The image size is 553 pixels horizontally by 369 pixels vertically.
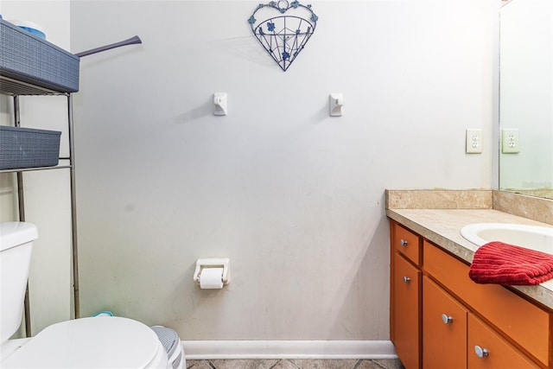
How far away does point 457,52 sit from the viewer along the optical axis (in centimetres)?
147

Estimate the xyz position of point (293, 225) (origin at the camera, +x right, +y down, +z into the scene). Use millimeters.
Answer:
(89, 220, 1525)

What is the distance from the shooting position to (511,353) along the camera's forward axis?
724mm

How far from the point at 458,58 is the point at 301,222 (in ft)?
3.82

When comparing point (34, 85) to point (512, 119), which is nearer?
point (34, 85)

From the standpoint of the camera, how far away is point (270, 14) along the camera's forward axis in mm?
1469

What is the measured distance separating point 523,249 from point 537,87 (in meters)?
0.89

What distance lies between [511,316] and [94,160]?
71.1 inches

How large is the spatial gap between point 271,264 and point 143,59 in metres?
1.27

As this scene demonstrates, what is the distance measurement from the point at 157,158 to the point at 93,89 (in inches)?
19.4

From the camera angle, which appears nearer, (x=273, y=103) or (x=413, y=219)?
(x=413, y=219)

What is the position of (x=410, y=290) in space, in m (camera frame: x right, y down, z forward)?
(0.60, 0.48, 1.29)

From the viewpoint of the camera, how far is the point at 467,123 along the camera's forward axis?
4.88 ft

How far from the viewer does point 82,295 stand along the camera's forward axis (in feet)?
5.05

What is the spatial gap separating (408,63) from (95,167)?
5.64 ft

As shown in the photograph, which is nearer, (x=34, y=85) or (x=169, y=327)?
(x=34, y=85)

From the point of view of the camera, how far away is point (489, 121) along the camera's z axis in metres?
1.48

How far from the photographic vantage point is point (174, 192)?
59.7 inches

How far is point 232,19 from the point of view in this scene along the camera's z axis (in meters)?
1.48

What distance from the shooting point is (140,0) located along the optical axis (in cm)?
148

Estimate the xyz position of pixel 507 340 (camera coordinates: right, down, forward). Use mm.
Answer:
(602, 405, 748)
